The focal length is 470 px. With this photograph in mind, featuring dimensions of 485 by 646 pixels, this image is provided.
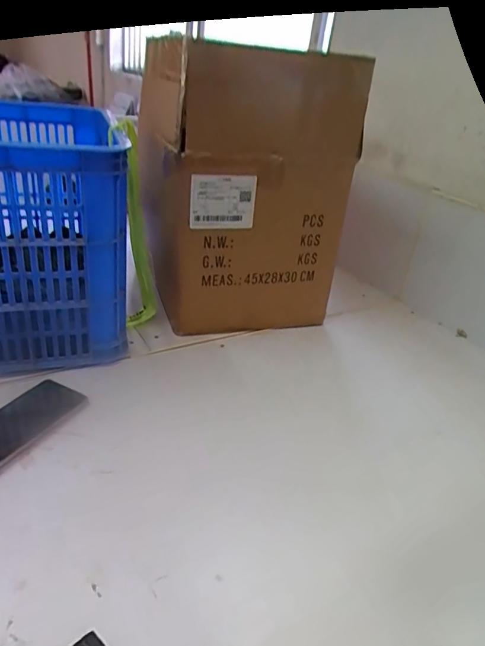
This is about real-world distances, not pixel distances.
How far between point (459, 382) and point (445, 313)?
170mm

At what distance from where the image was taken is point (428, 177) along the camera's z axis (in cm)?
98.8

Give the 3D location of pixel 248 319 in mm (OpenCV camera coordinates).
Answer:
(11, -6, 839)

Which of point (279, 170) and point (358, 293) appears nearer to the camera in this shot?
point (279, 170)

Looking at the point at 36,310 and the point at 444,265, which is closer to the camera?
the point at 36,310

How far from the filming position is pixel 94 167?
568 mm

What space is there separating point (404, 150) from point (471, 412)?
0.562m

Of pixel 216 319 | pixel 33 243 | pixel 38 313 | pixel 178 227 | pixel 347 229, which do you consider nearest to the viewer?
pixel 33 243

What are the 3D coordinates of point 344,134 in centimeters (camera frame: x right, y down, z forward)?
(15.4, -28.5, 71.1)

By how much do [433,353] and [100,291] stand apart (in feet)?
1.955

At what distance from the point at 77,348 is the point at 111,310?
0.077 m

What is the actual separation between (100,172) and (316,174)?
13.01 inches

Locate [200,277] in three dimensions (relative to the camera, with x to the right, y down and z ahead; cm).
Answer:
(-6.8, -7.3, 75.9)

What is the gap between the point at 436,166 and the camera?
3.192 feet

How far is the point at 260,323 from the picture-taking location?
852 millimetres

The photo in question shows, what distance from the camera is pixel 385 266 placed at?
1.085 meters

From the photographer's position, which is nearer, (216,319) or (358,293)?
(216,319)

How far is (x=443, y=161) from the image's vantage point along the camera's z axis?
3.147ft

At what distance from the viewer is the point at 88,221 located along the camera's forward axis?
59.2 cm

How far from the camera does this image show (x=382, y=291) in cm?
107.8

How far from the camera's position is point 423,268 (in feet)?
3.145

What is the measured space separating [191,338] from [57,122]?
492 millimetres

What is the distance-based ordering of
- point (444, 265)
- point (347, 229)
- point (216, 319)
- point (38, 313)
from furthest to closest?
point (347, 229), point (444, 265), point (216, 319), point (38, 313)
